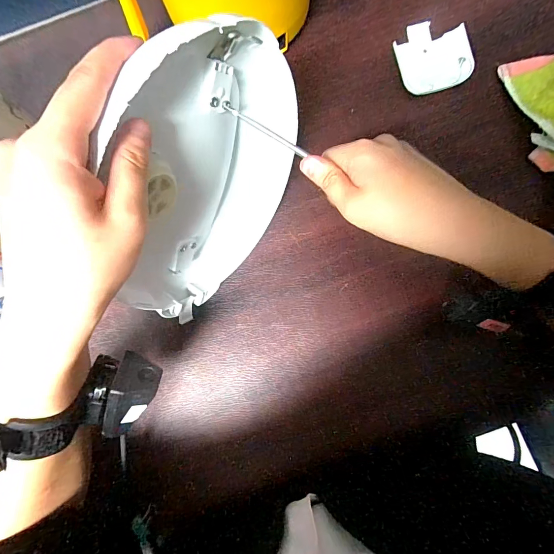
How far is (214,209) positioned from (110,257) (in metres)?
0.171

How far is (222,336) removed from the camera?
0.350m

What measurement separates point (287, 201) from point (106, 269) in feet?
0.780

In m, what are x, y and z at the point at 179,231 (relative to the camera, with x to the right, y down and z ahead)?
(-0.081, -0.037, 0.281)

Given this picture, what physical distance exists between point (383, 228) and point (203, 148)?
14.6 cm

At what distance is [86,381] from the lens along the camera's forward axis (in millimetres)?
224

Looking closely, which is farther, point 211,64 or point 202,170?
point 202,170

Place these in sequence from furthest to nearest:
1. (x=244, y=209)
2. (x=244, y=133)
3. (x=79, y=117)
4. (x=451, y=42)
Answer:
(x=451, y=42), (x=244, y=209), (x=244, y=133), (x=79, y=117)

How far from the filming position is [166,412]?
0.342 m

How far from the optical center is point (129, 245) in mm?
170

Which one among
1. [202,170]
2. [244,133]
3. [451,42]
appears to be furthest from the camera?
[451,42]

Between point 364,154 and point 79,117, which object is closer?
point 79,117

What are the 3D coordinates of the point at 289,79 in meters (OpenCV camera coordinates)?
(0.010, -0.156, 0.268)

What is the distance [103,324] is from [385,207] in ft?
1.001

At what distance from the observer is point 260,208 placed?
349 mm

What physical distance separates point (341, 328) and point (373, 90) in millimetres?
269

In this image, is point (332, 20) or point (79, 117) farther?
point (332, 20)

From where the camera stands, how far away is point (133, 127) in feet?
0.580

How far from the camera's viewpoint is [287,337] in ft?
1.129

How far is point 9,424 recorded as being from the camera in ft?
0.620

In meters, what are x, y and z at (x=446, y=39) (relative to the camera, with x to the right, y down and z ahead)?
(0.189, -0.266, 0.381)

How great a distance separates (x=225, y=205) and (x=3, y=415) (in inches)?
9.10

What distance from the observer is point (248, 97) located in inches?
10.76
